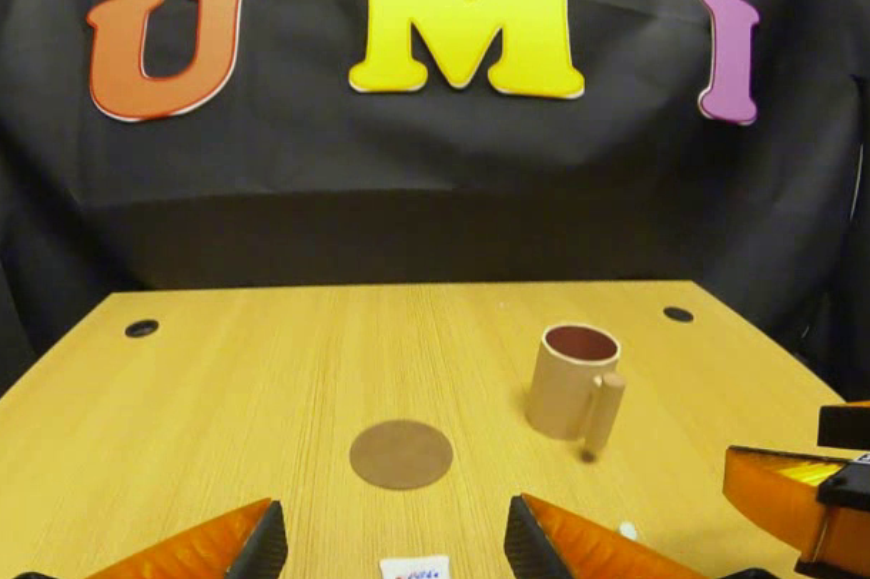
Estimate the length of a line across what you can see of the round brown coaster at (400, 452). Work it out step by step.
Physical size ~ 8.8 cm
Edge pixels: (350, 449), (452, 459)
Apparent size = sqrt((452 - 350)**2 + (459 - 449)**2) = 102 px
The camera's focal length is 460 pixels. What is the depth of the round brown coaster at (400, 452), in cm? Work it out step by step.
Depth = focal length * physical size / apparent size = 460 * 8.8 / 102 = 39.7 cm
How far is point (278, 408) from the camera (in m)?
0.43
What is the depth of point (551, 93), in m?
0.57
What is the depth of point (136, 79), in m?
0.50
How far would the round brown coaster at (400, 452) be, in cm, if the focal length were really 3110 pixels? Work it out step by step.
Depth = focal length * physical size / apparent size = 3110 * 8.8 / 102 = 268.3 cm
